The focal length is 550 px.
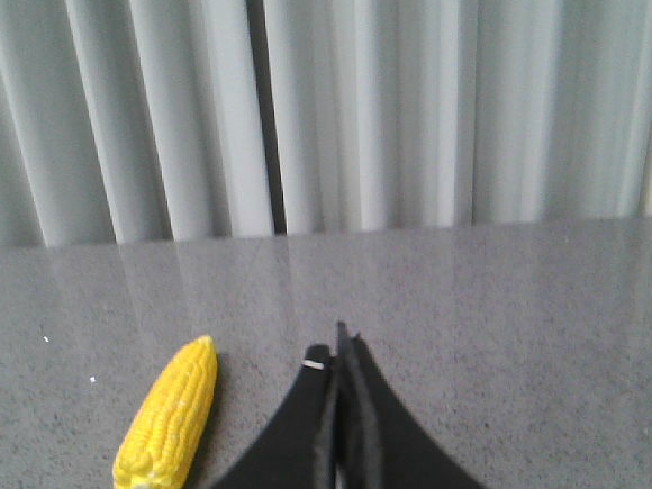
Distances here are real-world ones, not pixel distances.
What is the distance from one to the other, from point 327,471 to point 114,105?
2.588 feet

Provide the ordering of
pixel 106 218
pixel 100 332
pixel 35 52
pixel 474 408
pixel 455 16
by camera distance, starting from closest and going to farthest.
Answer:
pixel 474 408 < pixel 100 332 < pixel 455 16 < pixel 35 52 < pixel 106 218

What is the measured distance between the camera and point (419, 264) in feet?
2.30

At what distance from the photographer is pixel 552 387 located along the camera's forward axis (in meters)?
0.47

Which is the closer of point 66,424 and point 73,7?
point 66,424

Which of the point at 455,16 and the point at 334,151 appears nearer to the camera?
the point at 455,16

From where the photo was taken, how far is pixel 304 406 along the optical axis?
0.285 feet

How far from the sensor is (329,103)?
773mm

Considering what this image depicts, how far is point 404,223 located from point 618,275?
0.990 feet

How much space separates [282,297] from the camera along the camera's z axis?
645mm

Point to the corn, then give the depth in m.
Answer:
(170,423), 0.389 m

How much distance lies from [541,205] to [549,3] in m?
0.27

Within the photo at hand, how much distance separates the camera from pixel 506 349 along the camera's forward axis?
52.3cm

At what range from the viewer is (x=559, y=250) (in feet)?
2.33

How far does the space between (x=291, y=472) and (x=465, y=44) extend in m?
0.73

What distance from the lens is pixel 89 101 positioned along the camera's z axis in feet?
2.48

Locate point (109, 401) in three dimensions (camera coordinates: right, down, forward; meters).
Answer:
(-0.188, 0.137, 0.489)

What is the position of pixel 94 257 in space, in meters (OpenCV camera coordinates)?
(-0.327, 0.019, 0.791)
